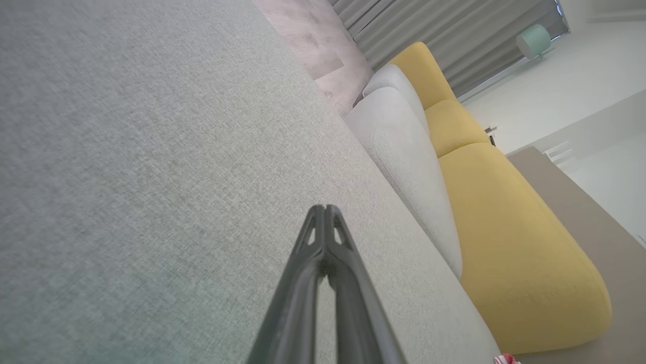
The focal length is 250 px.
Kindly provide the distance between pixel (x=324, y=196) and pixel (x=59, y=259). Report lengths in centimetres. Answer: about 18.0cm
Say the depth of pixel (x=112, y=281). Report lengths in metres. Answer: about 0.101m
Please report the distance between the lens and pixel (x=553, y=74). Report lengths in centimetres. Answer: about 211.5cm
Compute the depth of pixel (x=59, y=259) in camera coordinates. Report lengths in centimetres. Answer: about 9.2cm
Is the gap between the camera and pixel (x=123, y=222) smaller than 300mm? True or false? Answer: true
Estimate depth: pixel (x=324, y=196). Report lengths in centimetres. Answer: about 23.6cm
